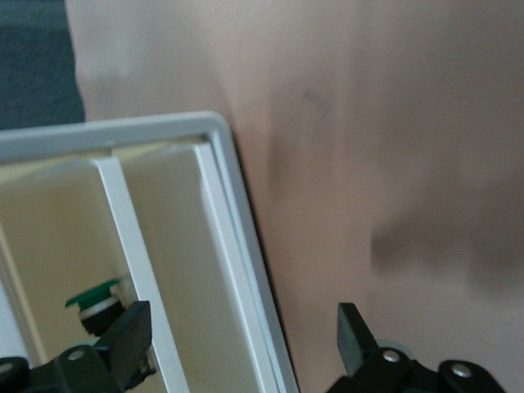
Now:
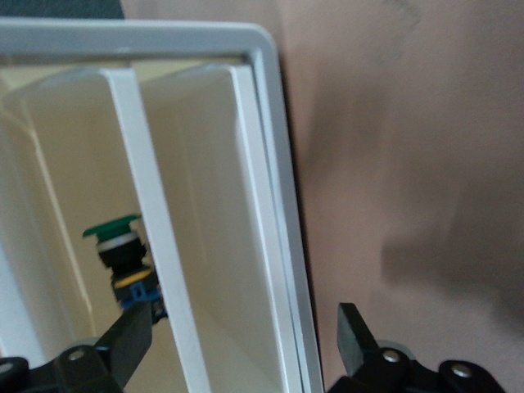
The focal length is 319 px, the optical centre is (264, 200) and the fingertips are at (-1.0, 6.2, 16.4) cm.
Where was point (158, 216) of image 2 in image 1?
[144, 275]
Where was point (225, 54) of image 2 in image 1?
[188, 136]
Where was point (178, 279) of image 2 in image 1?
[164, 329]
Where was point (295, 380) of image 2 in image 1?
out of view
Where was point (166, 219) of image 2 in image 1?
[151, 277]
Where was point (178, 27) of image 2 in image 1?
[149, 121]
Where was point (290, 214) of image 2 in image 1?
[253, 251]
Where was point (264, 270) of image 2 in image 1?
[234, 299]
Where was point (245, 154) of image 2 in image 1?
[211, 211]
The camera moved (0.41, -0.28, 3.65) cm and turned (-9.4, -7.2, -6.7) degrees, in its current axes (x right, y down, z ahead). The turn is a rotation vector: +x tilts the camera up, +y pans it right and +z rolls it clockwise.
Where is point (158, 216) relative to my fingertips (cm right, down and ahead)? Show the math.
In image 1: (144, 275)
Lens distortion: small
With the camera's turn undone = (144, 275) rotated by (9.4, 7.2, 6.7) degrees = (185, 208)
Disparity in x = 185 - 158 = 27 px
Pixels from centre = 185 - 264 = -79 px
Depth = (focal length × move right - pixels from centre × move ahead) / disparity = (319 × 0.41 - (-79) × 3.65) / 27 = (130.79 - (-288.35)) / 27 = 419.14 / 27 = 15.5 cm
Right of the camera = (x - centre x) × depth / focal length = (158 - 264) × 15.5 / 319 = -5.2 cm
Down from the camera = (y - centre y) × depth / focal length = (216 - 200) × 15.5 / 319 = 0.8 cm
Offset = (right, down, depth) - fingertips = (-5.2, 0.8, 15.5) - (-1.0, 6.2, 16.4) = (-4.2, -5.4, -0.9) cm
Is that point where the fingertips would close? no
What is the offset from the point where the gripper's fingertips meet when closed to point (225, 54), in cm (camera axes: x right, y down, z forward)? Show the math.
In image 1: (188, 136)
Lens distortion: small
With the camera's turn undone = (188, 136) rotated by (9.4, 7.2, 6.7) degrees = (238, 75)
Disparity in y = 75 - 54 = 21 px
Pixels from centre = 75 - 200 = -125 px
Depth = (focal length × move down - pixels from centre × move ahead) / disparity = (319 × (-0.28) - (-125) × 3.65) / 21 = (-89.32 - (-456.25)) / 21 = 366.93 / 21 = 17.5 cm
Right of the camera = (x - centre x) × depth / focal length = (225 - 264) × 17.5 / 319 = -2.1 cm
Down from the camera = (y - centre y) × depth / focal length = (54 - 200) × 17.5 / 319 = -8.0 cm
Offset = (right, down, depth) - fingertips = (-2.1, -8.0, 17.5) - (-1.0, 6.2, 16.4) = (-1.1, -14.2, 1.1) cm
Is that point where the fingertips would close? no
